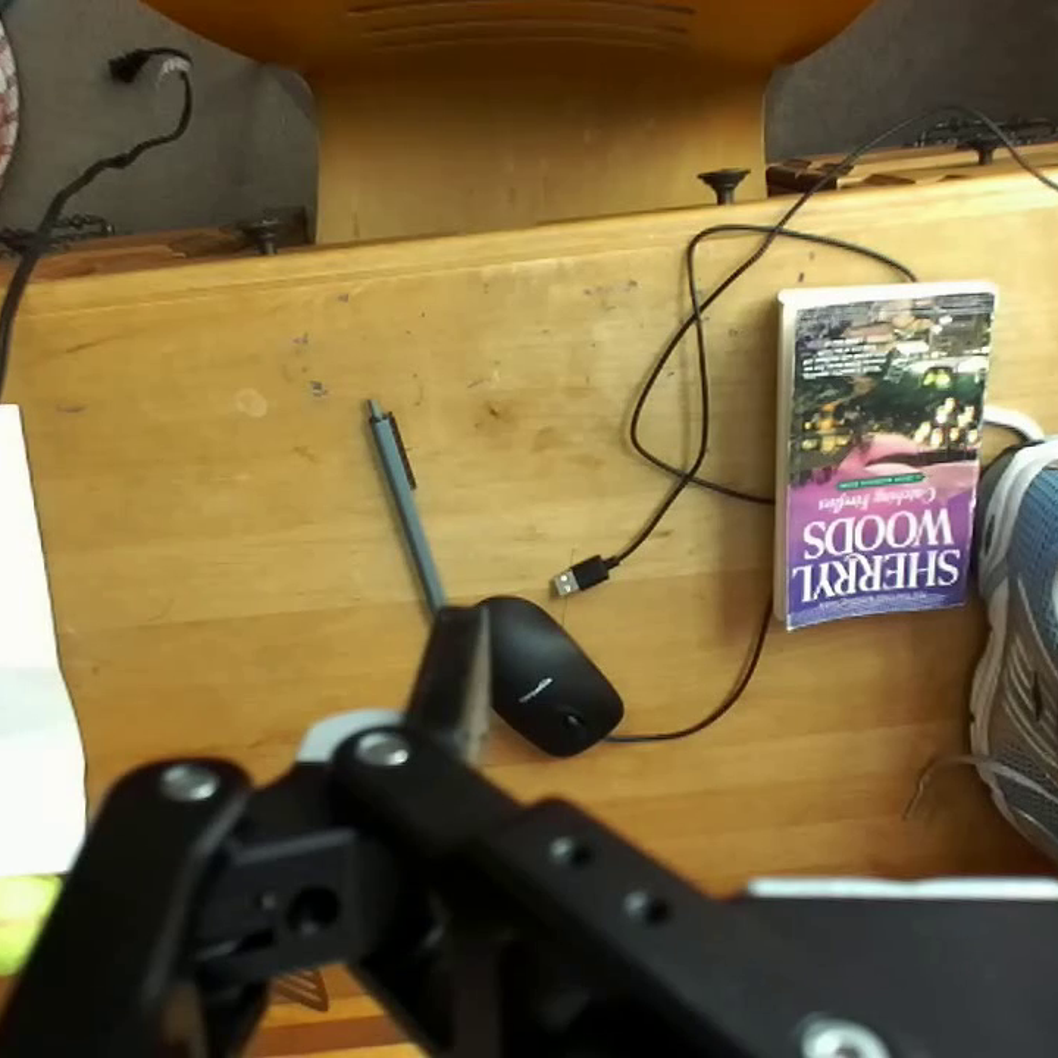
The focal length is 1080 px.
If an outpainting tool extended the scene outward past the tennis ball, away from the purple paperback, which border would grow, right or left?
Left
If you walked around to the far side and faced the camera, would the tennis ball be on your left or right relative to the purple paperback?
Right
